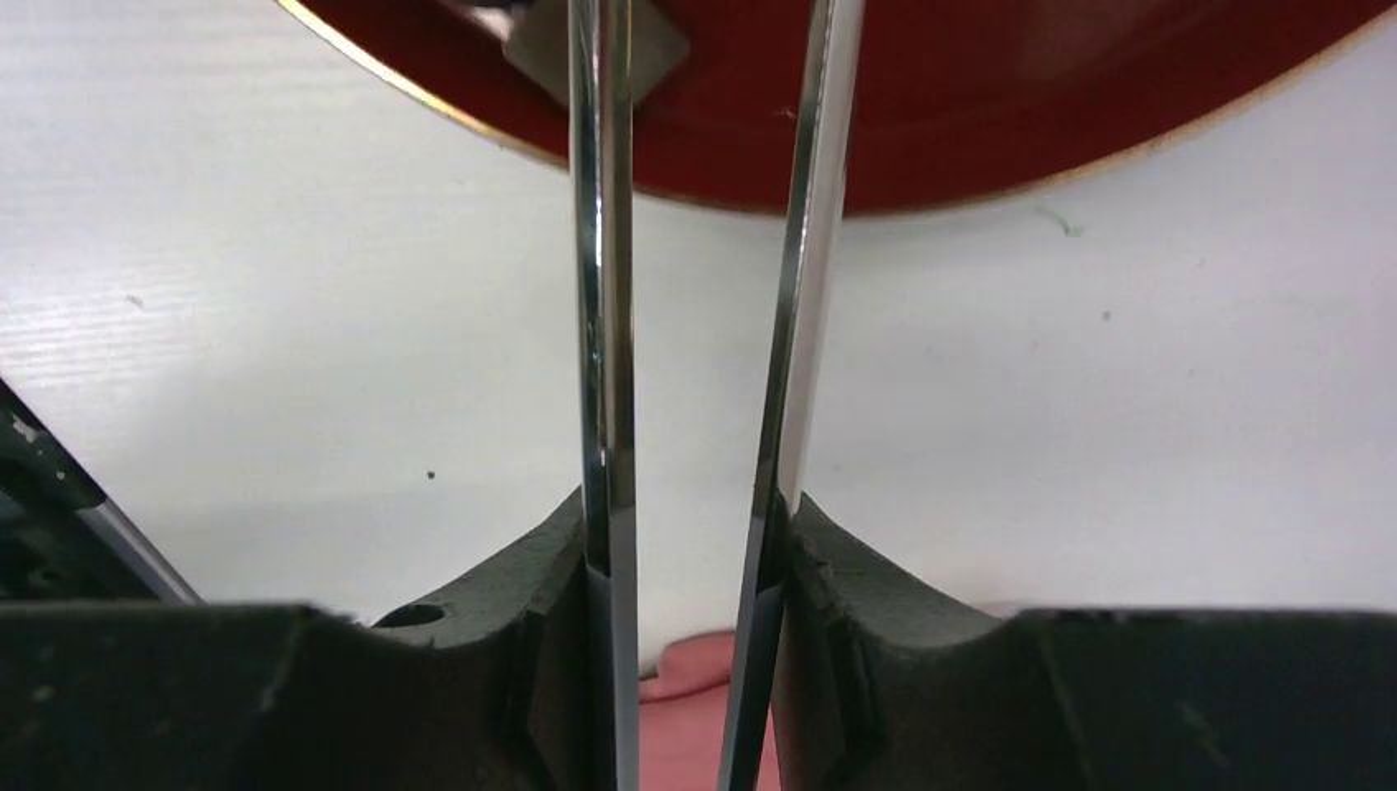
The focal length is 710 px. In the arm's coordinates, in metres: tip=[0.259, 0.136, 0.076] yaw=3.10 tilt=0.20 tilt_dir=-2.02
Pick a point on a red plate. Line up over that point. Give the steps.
Red plate: pixel (1015, 89)
Spot straight below the gripper: (669, 298)
Offset right in the image ≈ 0.082 m
Offset up in the image ≈ 0.057 m
Image right, in the arm's axes = (cos(yaw), sin(yaw)) = (cos(3.10), sin(3.10)) = (-0.999, 0.042)
Image up, in the arm's axes = (-sin(yaw), cos(yaw)) = (-0.042, -0.999)
Move = offset right × image right + offset up × image up = 0.082 × (-0.999, 0.042) + 0.057 × (-0.042, -0.999) = (-0.084, -0.053) m
New position = tip + move = (0.259, 0.136) + (-0.084, -0.053) = (0.175, 0.083) m
Distance to move = √((-0.084)² + (-0.053)²) = 0.099 m
Lined up already (within 0.02 m)? 0.099 ≥ 0.02, so no
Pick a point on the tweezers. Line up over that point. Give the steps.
Tweezers: pixel (773, 510)
Spot straight below the gripper: (669, 298)
Offset right in the image ≈ 0.012 m
Offset up in the image ≈ 0.023 m, ignoring height (the point only appears below the landing spot because of the viewpoint)
Image right, in the arm's axes = (cos(yaw), sin(yaw)) = (cos(3.10), sin(3.10)) = (-0.999, 0.042)
Image up, in the arm's axes = (-sin(yaw), cos(yaw)) = (-0.042, -0.999)
Move = offset right × image right + offset up × image up = 0.012 × (-0.999, 0.042) + 0.023 × (-0.042, -0.999) = (-0.013, -0.022) m
New position = tip + move = (0.259, 0.136) + (-0.013, -0.022) = (0.246, 0.114) m
Distance to move = √((-0.013)² + (-0.022)²) = 0.026 m
Lined up already (within 0.02 m)? 0.026 ≥ 0.02, so no
